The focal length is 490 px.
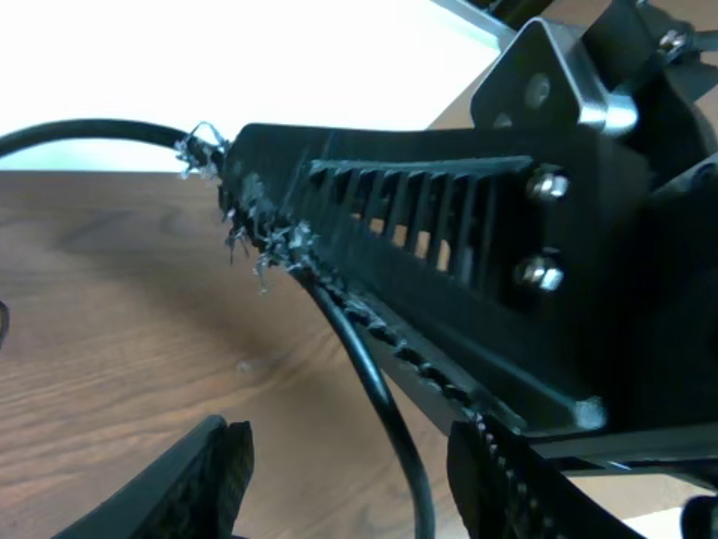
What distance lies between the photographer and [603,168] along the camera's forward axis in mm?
97

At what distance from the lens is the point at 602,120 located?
0.429 feet

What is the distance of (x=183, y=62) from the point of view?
1.799 ft

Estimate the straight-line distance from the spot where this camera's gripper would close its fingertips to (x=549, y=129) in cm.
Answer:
7.7

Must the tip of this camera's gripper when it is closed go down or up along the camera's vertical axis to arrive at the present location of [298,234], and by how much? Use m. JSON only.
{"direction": "up", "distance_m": 0.040}

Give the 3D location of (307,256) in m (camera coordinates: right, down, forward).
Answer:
(-0.009, -0.002, 0.087)

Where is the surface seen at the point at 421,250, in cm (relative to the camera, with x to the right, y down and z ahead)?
(1.2, -0.4, 9.5)

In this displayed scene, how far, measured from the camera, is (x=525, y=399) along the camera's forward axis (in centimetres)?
8.0

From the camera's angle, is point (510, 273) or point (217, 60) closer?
point (510, 273)

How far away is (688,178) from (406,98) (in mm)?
830

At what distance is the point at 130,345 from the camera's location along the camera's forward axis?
53.5 centimetres

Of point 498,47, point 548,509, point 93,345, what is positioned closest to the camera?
point 548,509

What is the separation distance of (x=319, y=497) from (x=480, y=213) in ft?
1.87

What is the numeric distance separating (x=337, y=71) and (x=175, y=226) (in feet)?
1.06

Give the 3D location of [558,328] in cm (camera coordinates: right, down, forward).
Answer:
(3.3, 1.0, 8.2)

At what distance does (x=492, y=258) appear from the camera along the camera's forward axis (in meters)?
0.10

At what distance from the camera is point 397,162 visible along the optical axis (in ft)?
0.32

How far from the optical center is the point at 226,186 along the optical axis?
3.58 inches

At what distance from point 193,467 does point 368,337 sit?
40 millimetres

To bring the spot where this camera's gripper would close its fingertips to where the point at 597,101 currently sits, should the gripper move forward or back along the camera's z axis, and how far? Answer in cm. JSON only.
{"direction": "forward", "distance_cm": 3.6}

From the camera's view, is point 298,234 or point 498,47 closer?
point 298,234

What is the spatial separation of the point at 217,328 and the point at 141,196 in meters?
0.21

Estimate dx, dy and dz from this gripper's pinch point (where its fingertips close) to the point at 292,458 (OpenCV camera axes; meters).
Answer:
(-0.079, 0.197, 0.496)

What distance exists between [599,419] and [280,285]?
67.1 centimetres

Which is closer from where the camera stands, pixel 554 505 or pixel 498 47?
pixel 554 505

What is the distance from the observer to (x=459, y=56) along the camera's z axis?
2.764ft

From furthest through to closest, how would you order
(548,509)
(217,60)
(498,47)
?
(498,47), (217,60), (548,509)
